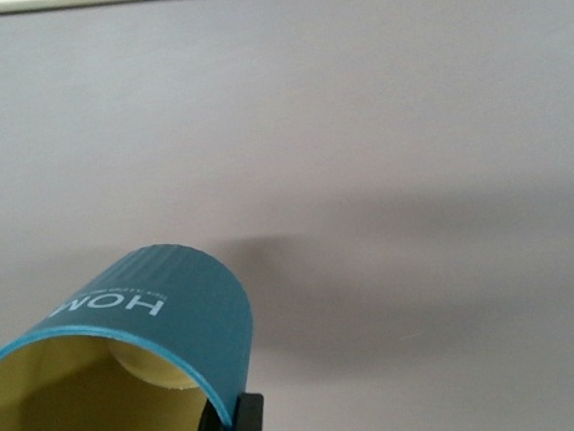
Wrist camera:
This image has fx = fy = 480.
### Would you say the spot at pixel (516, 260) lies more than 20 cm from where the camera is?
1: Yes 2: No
1

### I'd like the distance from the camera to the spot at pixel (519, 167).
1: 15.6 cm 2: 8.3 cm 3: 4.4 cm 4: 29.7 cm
4

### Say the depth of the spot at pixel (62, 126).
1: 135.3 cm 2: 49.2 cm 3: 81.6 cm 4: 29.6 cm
4

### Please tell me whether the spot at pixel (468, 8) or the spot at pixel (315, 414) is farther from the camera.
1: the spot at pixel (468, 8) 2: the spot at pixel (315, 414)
2

